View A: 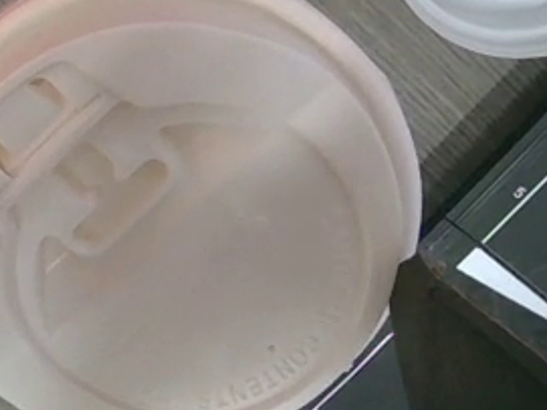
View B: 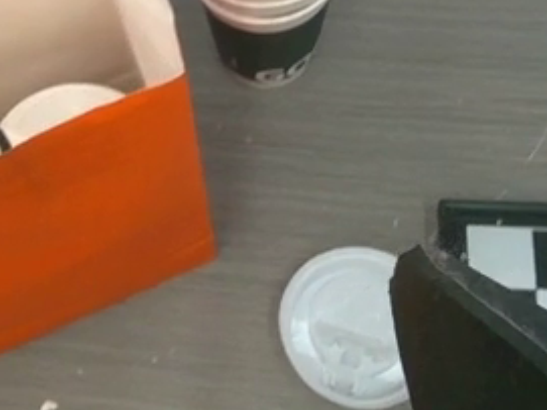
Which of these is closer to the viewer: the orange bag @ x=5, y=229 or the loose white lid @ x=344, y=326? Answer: The orange bag is in front.
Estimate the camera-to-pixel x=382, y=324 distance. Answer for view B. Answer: 52 centimetres from the camera.
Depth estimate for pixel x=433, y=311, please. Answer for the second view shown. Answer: About 13 centimetres.
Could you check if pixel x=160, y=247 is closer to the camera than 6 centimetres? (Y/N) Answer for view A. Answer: N.
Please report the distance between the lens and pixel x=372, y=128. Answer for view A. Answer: It's about 14 centimetres away.
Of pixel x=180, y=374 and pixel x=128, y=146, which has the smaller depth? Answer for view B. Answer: It looks like pixel x=128, y=146 is nearer.
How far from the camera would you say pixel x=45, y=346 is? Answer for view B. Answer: Looks like 52 centimetres.
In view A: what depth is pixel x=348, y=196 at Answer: It's 14 centimetres away.
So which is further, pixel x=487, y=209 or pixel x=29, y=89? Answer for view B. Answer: That's pixel x=487, y=209.
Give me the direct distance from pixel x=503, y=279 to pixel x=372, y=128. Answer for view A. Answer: Approximately 15 centimetres.
